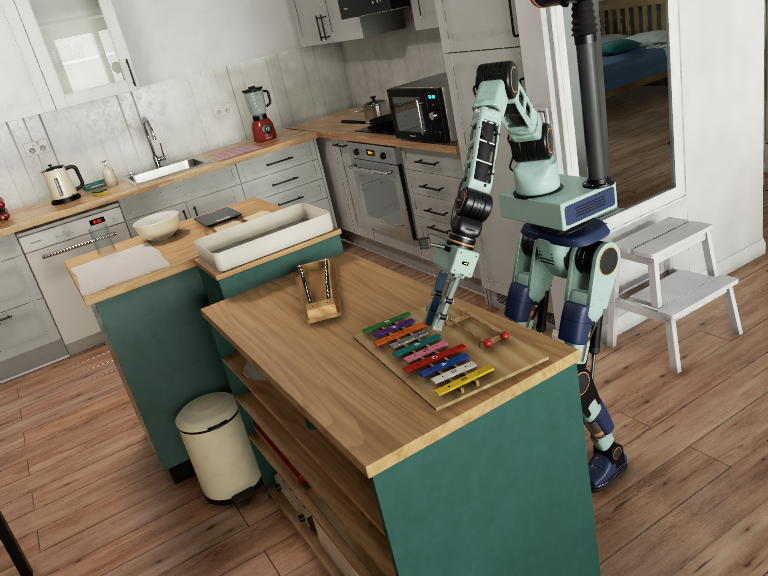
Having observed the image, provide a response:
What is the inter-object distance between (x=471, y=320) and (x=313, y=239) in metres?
0.874

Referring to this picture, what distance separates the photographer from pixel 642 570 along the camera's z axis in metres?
1.957

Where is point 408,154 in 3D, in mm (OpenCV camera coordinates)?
(141, -768, 3895)

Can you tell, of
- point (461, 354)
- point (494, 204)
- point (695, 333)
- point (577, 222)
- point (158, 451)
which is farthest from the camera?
point (494, 204)

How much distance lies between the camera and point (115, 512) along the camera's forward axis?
8.973ft

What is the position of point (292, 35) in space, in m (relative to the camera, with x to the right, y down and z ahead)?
(-0.689, -1.900, 5.098)

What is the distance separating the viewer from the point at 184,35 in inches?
185.72

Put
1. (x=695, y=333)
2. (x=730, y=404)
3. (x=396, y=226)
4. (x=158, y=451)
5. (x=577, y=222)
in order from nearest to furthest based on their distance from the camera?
1. (x=577, y=222)
2. (x=730, y=404)
3. (x=158, y=451)
4. (x=695, y=333)
5. (x=396, y=226)

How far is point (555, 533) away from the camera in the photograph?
1685 mm

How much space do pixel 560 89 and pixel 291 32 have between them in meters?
3.046

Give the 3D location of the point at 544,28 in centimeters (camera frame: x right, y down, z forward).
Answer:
(60.5, -97.8, 255.4)

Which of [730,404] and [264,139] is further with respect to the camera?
[264,139]

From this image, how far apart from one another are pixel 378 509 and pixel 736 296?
257.5 cm

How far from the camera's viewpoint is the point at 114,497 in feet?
9.287

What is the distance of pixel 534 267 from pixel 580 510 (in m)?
0.801

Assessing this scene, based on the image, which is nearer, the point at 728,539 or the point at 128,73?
the point at 728,539

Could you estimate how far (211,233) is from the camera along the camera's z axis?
9.061ft

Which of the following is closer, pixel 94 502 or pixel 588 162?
pixel 588 162

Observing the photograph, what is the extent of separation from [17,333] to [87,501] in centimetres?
171.4

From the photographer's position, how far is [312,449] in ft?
5.746

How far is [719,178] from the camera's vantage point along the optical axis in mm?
3299

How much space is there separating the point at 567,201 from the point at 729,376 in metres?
1.335

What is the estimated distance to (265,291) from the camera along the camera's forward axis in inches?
91.80
